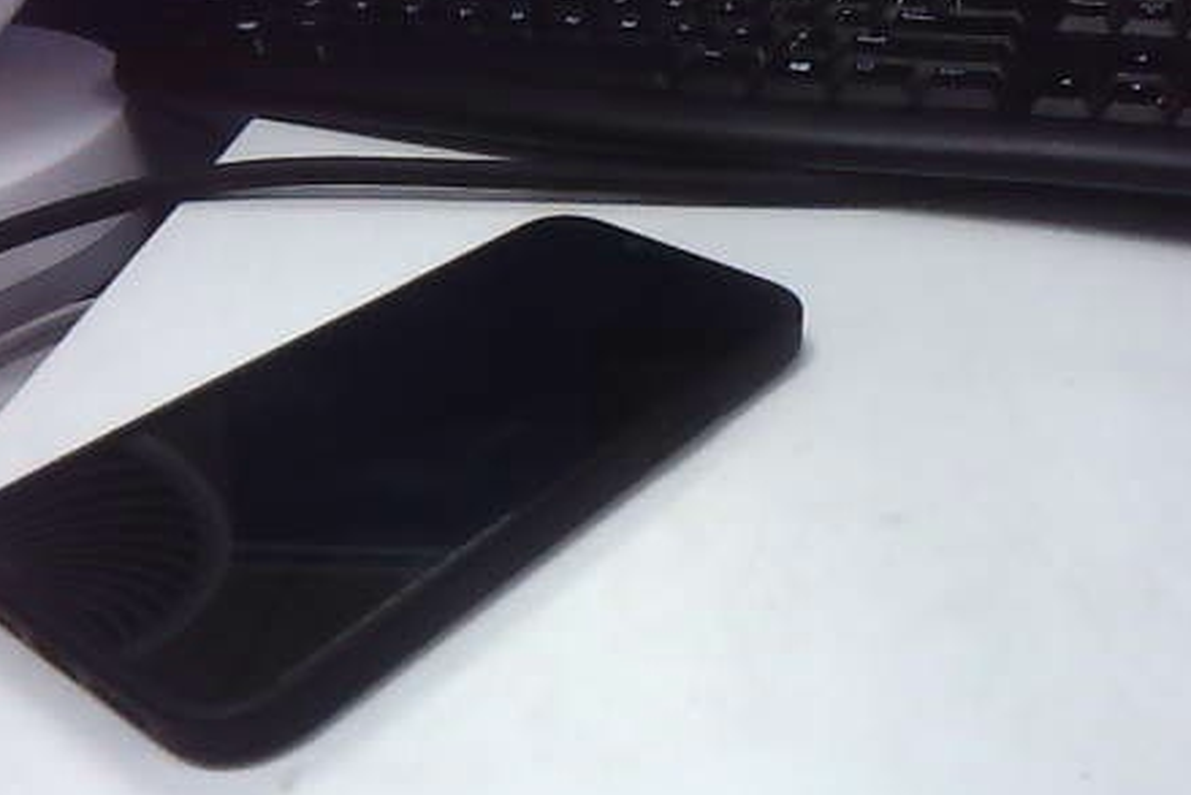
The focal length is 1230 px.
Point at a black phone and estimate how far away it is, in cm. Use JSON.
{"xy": [242, 554], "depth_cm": 21.3}
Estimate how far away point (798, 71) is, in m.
0.355
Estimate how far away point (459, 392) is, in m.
0.252
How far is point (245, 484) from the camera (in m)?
0.228
